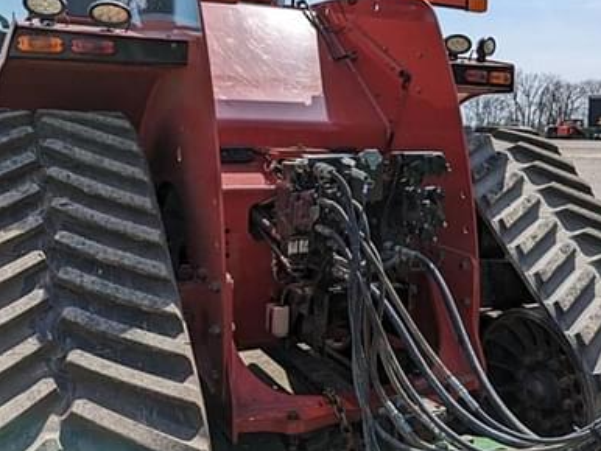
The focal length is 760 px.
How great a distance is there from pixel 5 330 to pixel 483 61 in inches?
102

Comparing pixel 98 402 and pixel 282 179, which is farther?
pixel 282 179

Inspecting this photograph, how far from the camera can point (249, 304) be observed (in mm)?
2929

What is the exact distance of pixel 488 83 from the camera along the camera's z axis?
3.70 metres

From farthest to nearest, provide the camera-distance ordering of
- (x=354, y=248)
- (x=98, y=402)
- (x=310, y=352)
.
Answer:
(x=310, y=352), (x=354, y=248), (x=98, y=402)

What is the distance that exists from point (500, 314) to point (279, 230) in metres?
1.19

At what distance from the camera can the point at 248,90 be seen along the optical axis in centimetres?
305

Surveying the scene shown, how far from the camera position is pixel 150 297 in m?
2.29

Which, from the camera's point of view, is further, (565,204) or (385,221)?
(565,204)

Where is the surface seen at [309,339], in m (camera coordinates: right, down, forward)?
(0.03, 0.43, 2.94)

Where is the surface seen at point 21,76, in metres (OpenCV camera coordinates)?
(-1.06, -0.57, 2.95)

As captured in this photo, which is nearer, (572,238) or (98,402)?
(98,402)

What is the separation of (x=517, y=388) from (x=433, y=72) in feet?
4.53

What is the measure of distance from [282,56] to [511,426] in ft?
5.76

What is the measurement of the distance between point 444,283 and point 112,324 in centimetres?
123

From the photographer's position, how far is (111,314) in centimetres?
223

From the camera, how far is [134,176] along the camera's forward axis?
8.56 ft

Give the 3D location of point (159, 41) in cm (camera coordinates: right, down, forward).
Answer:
(-51, -67, 277)

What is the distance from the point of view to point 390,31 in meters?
3.21

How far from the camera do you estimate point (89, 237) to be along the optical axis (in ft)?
7.82

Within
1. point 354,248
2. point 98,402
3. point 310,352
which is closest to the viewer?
point 98,402

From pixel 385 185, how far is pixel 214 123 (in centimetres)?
69

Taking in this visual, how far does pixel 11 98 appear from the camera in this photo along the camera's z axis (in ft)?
10.2
